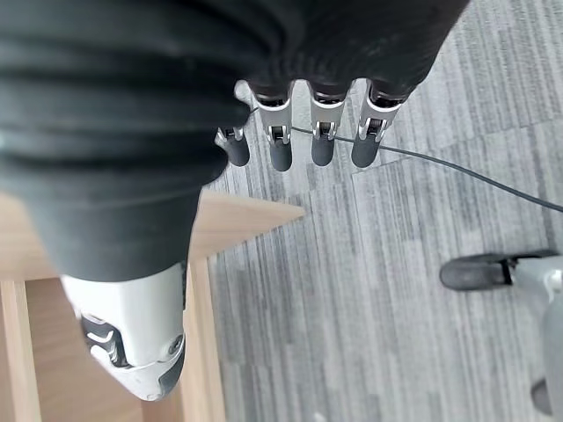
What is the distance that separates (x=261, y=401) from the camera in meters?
0.800

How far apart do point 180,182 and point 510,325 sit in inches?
26.27

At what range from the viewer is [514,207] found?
49.6 centimetres

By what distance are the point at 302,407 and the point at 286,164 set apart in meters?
0.763

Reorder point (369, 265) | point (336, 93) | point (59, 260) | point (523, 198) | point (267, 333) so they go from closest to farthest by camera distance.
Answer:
point (59, 260), point (336, 93), point (523, 198), point (369, 265), point (267, 333)

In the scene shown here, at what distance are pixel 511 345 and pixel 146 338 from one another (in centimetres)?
66.7

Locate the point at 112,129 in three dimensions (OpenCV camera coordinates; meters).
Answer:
(-0.028, -0.017, 0.049)

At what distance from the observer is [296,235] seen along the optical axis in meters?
0.725

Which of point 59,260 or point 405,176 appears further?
point 405,176

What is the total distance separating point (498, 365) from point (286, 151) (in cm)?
62.5

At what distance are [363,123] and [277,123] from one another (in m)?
0.047

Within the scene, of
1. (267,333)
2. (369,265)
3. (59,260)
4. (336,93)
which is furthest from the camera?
(267,333)

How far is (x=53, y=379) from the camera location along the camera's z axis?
1.820ft

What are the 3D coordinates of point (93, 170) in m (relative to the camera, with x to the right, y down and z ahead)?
(-0.032, -0.010, 0.050)

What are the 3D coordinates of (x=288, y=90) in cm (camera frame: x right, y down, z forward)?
(0.8, -5.2, 10.8)

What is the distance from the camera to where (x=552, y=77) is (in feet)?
1.513

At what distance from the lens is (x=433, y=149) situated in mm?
555

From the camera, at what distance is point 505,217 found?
0.503m

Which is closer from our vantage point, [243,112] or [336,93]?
[243,112]

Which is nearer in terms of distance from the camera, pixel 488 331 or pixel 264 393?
pixel 488 331

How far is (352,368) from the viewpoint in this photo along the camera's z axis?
657mm

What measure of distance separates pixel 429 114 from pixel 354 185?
19.9 cm

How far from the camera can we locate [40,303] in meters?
0.551
